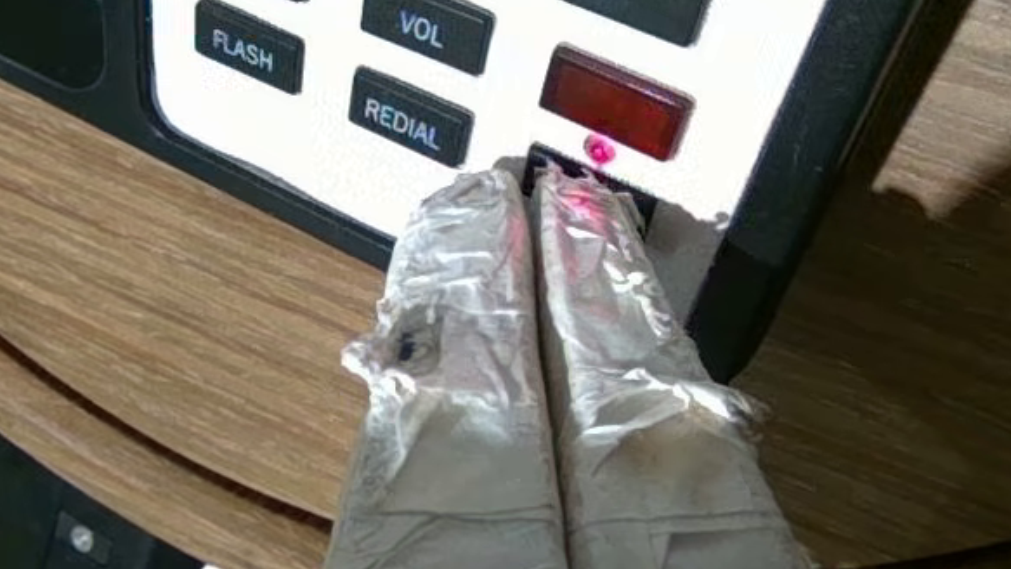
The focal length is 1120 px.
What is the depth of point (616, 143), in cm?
10.9
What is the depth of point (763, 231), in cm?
10.8
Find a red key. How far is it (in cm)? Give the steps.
Position in the image: (616, 101)
Edges: (547, 73), (684, 132)
Size in the image = √((684 − 547)² + (132 − 73)²) = 149 px
Real size ≈ 1.4 cm
Distance from the camera = focal length × real size / size in the image = 1120 × 1.4 / 149 = 10.5 cm
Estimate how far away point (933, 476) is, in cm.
15.1
